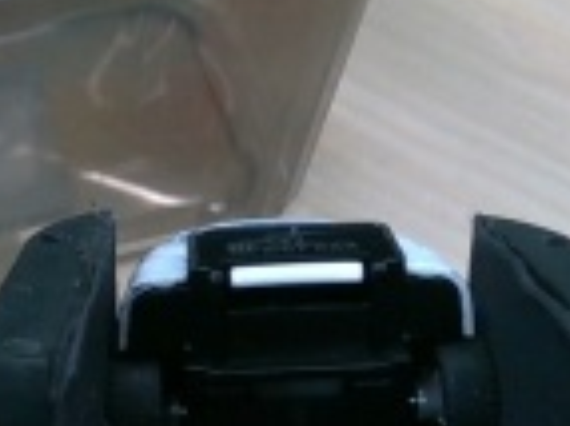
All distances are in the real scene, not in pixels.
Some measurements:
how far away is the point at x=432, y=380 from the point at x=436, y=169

Around 0.218 metres.

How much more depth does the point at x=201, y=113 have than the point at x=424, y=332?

The gap is 0.112 metres.

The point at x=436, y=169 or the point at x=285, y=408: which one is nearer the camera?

The point at x=285, y=408 is closer to the camera.

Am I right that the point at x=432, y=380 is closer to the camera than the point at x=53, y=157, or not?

yes

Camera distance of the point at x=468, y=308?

0.098 metres or so.

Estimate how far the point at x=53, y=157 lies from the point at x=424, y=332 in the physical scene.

approx 0.130 metres

